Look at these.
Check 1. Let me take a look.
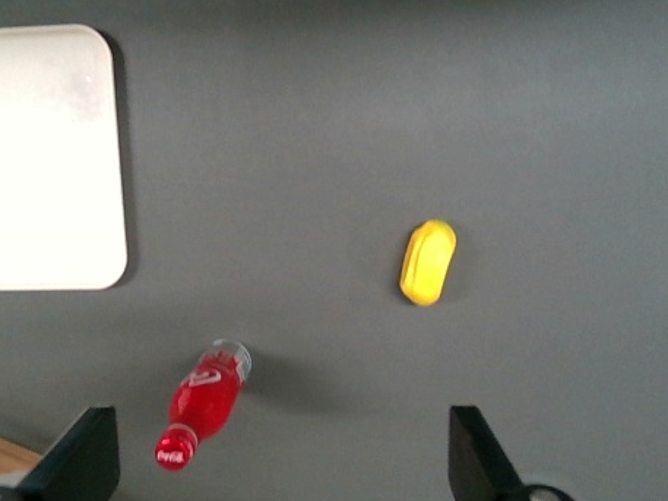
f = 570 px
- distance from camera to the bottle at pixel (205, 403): 0.479 meters
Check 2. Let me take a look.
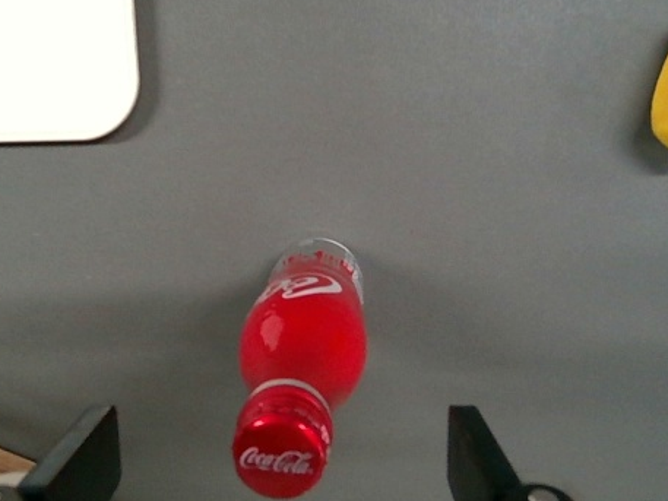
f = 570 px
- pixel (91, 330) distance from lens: 0.344 meters
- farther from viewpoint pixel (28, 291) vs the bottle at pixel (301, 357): pixel (28, 291)
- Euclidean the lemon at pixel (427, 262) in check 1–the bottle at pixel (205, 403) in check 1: 0.237 meters
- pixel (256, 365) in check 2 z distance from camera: 0.208 meters
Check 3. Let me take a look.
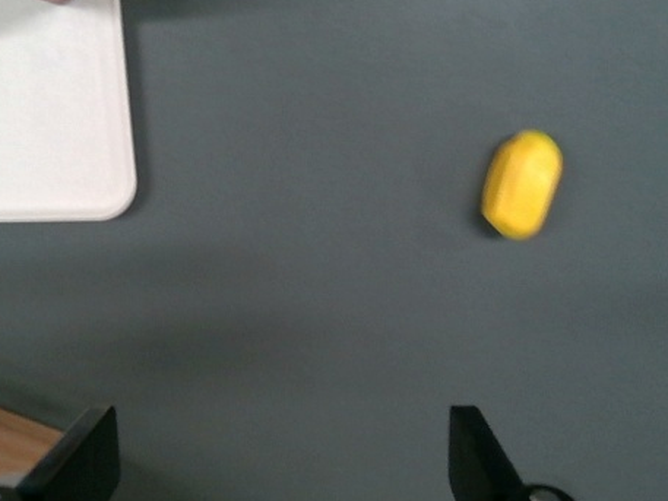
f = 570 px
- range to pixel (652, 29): 0.433 meters
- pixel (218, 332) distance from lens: 0.495 meters
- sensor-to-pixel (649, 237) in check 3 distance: 0.479 meters
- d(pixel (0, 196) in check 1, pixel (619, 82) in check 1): 0.635 meters
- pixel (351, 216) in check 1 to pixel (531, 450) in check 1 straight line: 0.317 meters
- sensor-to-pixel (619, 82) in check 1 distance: 0.546 meters
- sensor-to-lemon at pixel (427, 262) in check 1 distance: 0.536 meters
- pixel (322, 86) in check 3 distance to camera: 0.439 meters
